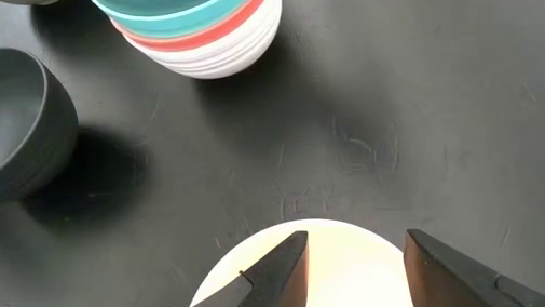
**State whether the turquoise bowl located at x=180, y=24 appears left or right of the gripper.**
left

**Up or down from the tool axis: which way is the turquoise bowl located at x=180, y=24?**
up

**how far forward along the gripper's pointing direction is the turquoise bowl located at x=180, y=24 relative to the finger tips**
about 18.1cm

